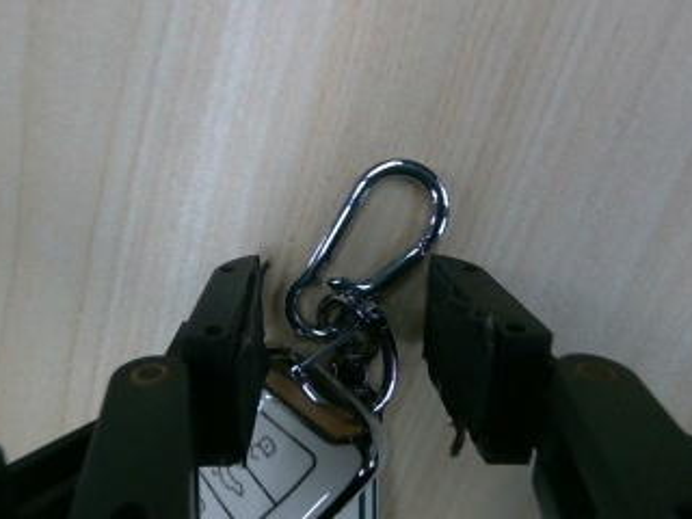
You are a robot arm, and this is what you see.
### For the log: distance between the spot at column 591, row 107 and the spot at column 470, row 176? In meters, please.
approximately 0.03 m

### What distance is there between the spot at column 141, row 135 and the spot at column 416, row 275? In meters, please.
approximately 0.07 m

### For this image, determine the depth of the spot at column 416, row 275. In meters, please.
approximately 0.11 m

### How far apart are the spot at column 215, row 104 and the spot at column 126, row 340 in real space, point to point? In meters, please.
approximately 0.06 m

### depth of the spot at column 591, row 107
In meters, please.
approximately 0.10 m

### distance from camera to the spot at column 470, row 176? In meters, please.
approximately 0.10 m

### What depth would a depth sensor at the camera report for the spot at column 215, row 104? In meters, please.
approximately 0.10 m

